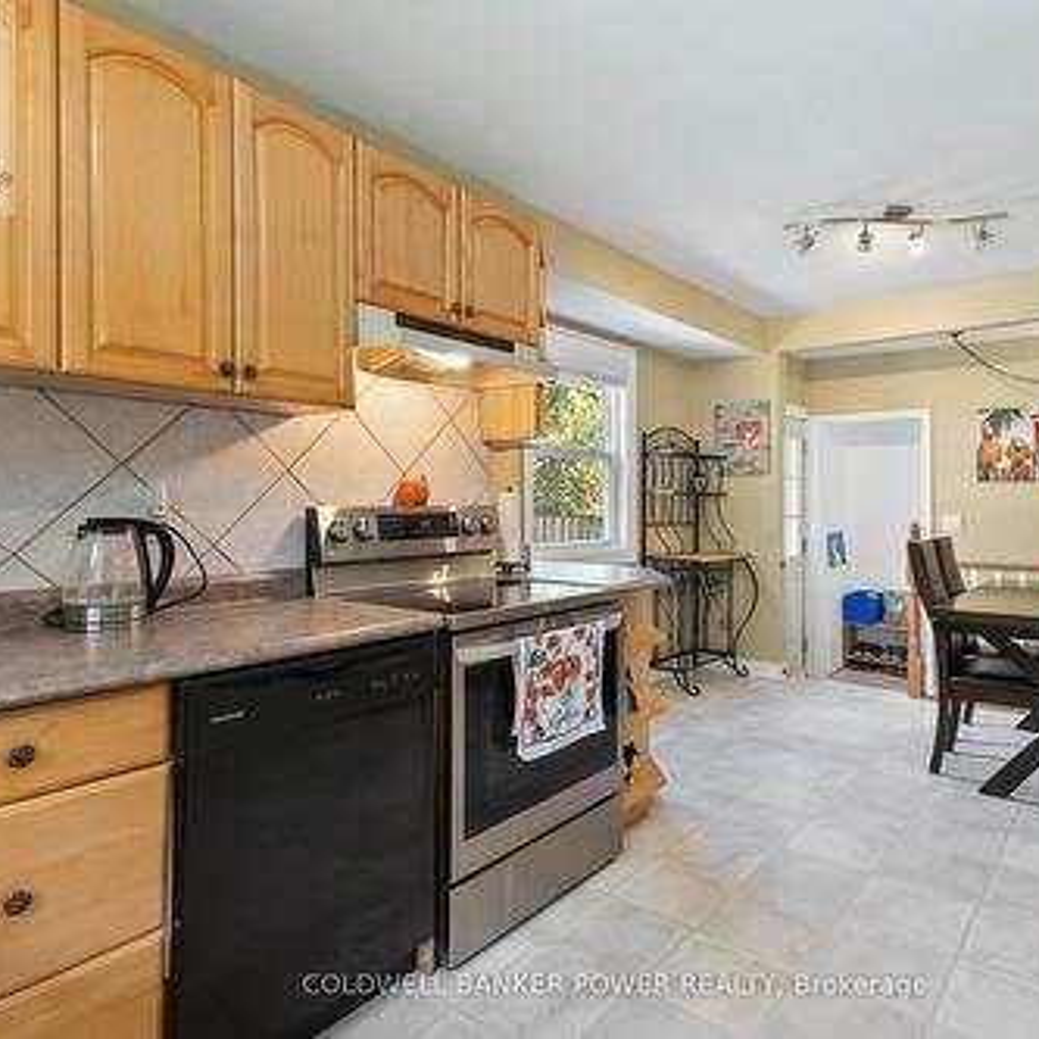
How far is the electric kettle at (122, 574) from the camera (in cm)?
167.2
